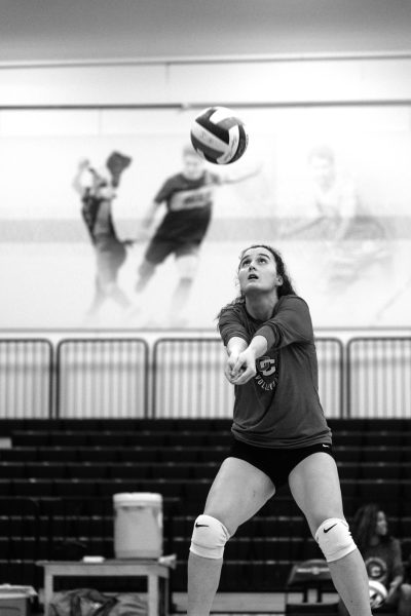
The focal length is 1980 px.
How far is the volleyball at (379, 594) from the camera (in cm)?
1349.6
